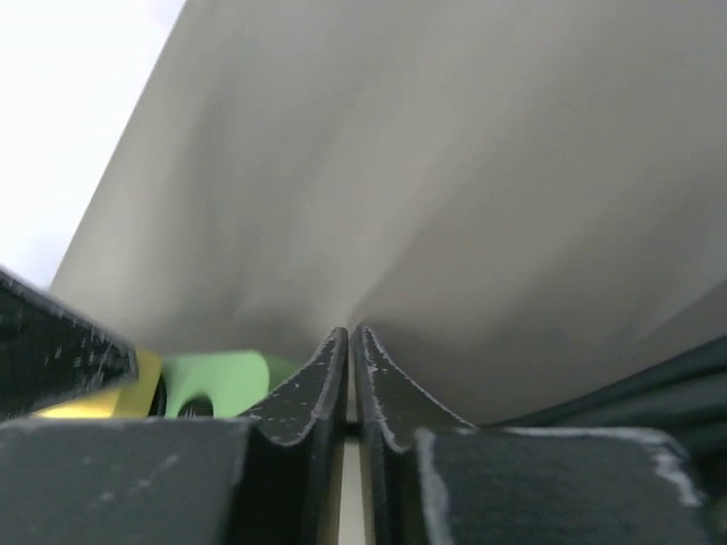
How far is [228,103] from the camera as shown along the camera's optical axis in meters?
0.218

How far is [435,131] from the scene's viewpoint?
5.71 inches

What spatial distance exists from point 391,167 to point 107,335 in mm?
107

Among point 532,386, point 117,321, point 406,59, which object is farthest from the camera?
point 117,321

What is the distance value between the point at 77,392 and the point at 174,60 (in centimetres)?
20.8

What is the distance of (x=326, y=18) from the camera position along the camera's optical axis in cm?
18.4

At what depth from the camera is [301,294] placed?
17.2 centimetres

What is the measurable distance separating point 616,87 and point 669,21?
0.060 ft

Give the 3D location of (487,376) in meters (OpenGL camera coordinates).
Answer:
(0.035, -0.028, -0.125)

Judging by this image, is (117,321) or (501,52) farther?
(117,321)

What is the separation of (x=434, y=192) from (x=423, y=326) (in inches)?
1.68

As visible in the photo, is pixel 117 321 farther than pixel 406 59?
Yes

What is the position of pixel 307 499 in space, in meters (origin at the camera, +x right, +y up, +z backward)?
(-0.007, -0.026, -0.052)

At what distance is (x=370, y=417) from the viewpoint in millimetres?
79

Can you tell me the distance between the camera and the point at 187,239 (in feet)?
0.736

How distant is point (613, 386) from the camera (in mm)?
104

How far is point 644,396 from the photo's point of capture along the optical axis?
3.92 inches
